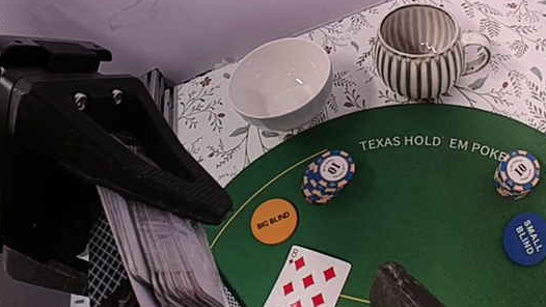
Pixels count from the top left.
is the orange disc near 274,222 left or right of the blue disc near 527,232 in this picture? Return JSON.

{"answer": "left"}

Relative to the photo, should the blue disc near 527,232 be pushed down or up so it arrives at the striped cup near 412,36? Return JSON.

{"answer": "up"}

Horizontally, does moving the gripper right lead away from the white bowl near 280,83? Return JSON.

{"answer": false}

